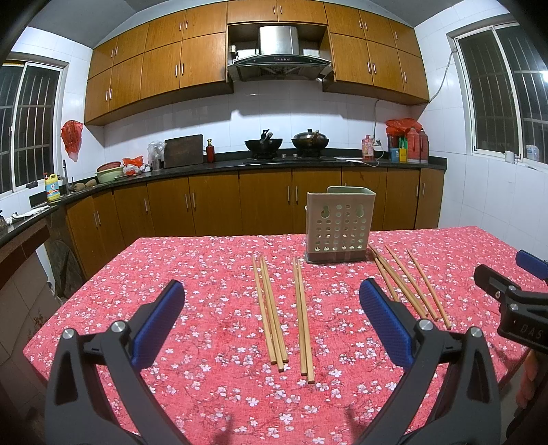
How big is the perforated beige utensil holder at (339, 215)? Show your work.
Physical span ≈ 15.5 cm
Opposite edges: (339, 261), (341, 186)
Span in pixels = sqrt((341 - 339)^2 + (261 - 186)^2) = 75 px
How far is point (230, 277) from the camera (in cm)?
37.5
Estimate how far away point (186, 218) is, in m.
1.526
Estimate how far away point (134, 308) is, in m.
0.271
